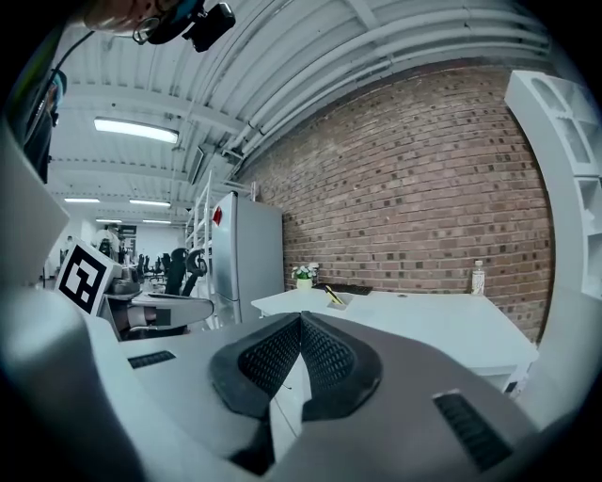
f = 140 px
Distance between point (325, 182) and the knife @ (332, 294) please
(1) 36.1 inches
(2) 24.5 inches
1
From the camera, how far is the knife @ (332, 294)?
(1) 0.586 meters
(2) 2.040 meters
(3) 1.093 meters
1
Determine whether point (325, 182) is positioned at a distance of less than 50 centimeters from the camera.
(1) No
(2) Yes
1
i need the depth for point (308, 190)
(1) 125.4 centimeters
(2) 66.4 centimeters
1
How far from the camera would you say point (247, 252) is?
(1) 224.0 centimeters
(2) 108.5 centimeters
2
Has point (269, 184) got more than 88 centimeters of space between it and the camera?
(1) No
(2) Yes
2
